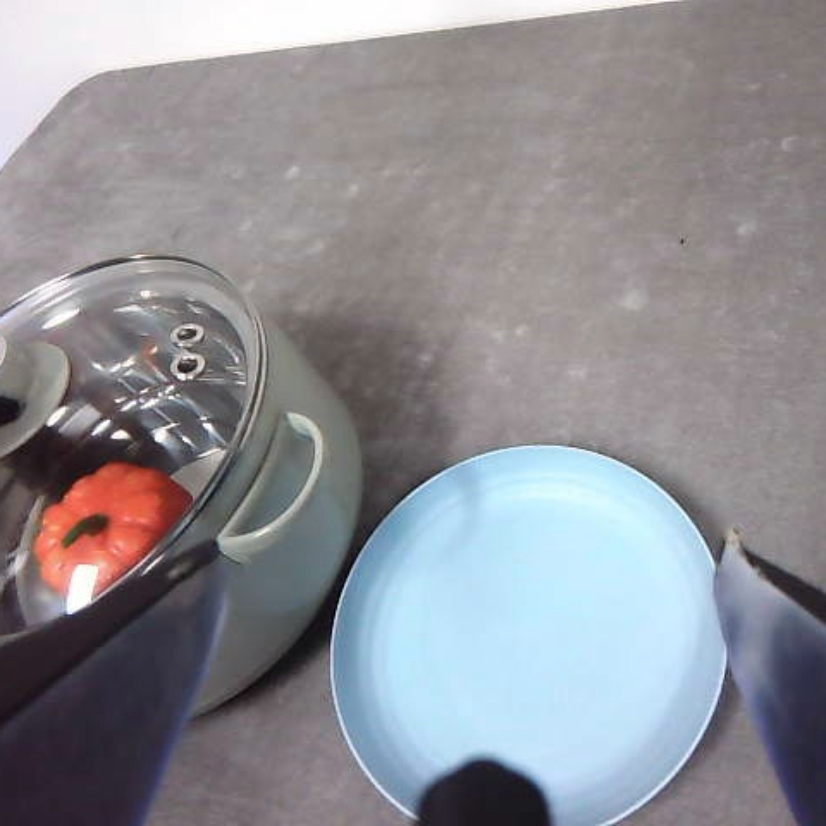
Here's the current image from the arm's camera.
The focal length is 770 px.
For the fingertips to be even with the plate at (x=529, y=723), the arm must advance eighteen centimetres.
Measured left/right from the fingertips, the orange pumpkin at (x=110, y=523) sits eighteen centimetres to the left.
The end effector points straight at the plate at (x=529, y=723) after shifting three centimetres to the right and twenty-one centimetres down.
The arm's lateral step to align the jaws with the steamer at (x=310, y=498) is seven centimetres to the left.
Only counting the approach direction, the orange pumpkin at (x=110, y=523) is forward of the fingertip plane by twenty-three centimetres.
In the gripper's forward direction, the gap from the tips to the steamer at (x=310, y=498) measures nineteen centimetres.
